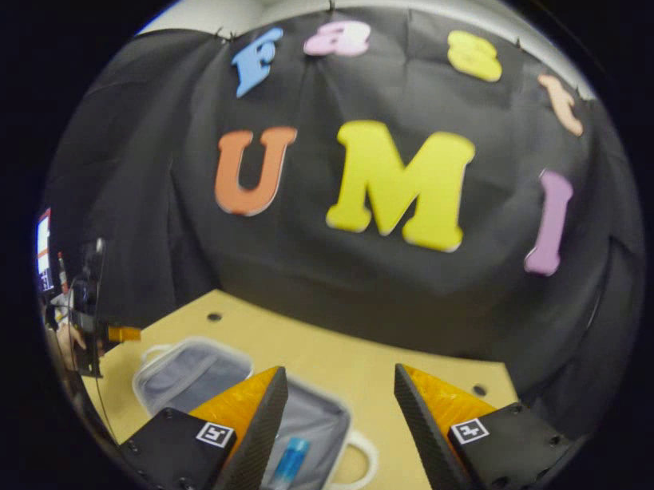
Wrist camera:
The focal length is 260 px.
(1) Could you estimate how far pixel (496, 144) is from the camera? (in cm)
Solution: Approx. 53.0 cm
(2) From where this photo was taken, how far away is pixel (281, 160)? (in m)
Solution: Approx. 0.740 m
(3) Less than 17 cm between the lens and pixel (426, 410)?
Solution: Yes
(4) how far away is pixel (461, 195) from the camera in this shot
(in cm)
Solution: Approx. 58.6 cm
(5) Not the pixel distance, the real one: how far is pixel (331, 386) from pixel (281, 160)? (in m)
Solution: Approx. 0.696 m
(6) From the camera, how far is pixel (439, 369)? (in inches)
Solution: Approx. 22.8 in
